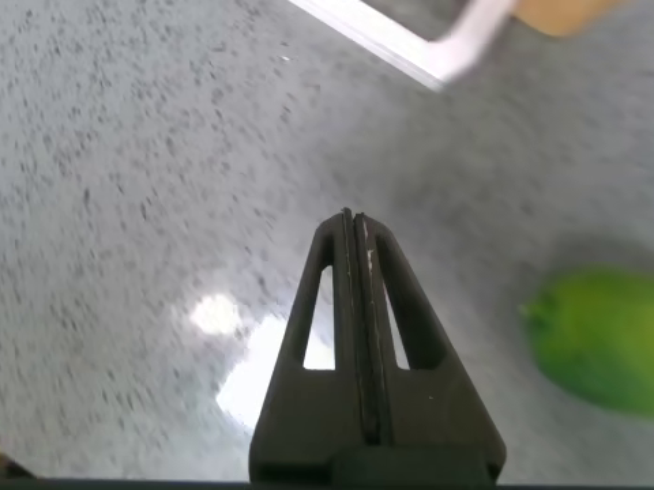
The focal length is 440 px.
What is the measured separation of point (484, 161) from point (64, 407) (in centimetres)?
26.7

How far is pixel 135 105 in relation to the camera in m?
0.234

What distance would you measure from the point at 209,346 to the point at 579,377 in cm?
17.8

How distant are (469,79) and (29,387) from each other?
294 millimetres

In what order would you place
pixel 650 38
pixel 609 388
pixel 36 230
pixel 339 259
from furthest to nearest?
1. pixel 36 230
2. pixel 650 38
3. pixel 609 388
4. pixel 339 259

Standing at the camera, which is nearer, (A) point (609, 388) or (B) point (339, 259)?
(B) point (339, 259)

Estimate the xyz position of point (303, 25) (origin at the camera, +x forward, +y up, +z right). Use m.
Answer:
(0.227, 0.113, -0.012)

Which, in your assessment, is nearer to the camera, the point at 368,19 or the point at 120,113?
the point at 368,19

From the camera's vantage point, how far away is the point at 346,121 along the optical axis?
0.229 m

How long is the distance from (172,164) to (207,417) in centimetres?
14.0

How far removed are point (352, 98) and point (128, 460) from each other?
9.25 inches

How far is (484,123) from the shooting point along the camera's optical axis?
22.5cm

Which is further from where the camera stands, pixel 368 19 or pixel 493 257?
pixel 493 257

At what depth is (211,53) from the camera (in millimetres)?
231

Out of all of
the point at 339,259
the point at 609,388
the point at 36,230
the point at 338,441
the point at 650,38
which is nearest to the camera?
the point at 338,441

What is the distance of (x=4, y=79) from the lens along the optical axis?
9.35 inches

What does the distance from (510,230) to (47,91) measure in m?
0.258

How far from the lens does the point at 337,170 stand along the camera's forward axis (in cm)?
23.1

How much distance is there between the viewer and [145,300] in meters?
0.240

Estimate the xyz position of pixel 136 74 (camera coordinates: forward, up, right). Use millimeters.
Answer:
(233, 91, -101)

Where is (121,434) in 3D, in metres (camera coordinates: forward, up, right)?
(0.245, -0.108, -0.116)

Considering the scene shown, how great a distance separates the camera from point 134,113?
0.235 meters

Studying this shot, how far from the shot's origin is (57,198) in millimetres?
240
